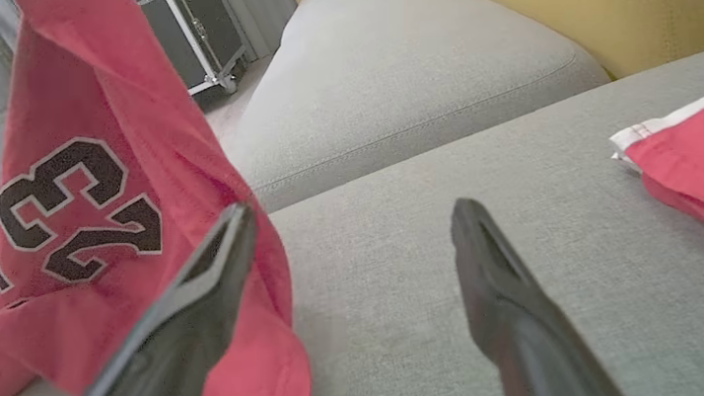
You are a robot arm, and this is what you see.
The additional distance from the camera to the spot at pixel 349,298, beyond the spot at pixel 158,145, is fifty-seven millimetres.
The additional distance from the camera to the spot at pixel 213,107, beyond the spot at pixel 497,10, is one thousand nine hundred twenty-four millimetres.
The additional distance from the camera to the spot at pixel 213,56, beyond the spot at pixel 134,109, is two thousand four hundred forty-seven millimetres.
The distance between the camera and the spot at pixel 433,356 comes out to two hundred twenty-five millimetres.
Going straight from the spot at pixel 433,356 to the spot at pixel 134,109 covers one hundred seventy-seven millimetres.
